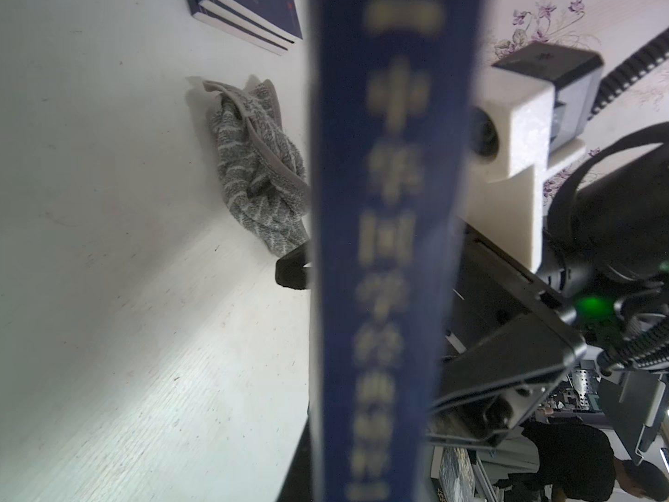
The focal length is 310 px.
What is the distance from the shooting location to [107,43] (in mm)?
217

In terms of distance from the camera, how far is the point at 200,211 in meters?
0.258

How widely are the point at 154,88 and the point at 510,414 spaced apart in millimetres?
302

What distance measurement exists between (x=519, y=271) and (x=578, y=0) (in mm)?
548

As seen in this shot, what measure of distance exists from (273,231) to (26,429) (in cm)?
19.3

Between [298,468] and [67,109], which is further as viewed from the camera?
[67,109]

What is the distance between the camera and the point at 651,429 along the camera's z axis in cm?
57.5

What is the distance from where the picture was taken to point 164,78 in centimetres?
25.0

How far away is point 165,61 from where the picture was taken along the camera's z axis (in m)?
0.253

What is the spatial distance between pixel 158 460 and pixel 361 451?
21.2 centimetres

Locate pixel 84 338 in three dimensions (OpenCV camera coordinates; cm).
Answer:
(-14.1, 4.6, 18.3)

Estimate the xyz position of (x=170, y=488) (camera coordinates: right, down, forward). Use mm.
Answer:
(-104, 141, 208)

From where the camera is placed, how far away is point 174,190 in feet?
0.792

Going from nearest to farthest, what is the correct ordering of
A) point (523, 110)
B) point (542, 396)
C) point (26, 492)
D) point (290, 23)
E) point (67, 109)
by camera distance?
point (523, 110) → point (542, 396) → point (26, 492) → point (67, 109) → point (290, 23)

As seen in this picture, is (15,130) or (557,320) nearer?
(557,320)

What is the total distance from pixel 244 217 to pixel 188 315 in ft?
0.305

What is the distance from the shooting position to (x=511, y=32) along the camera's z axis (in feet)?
1.603

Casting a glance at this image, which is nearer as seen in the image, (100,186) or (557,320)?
(557,320)

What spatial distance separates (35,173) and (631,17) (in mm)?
719

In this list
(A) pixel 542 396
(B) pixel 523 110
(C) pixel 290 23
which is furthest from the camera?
(C) pixel 290 23

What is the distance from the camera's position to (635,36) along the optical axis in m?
0.441

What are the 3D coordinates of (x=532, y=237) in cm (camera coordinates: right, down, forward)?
(9.0, -0.6, 13.7)

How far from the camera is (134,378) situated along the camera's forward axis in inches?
7.89
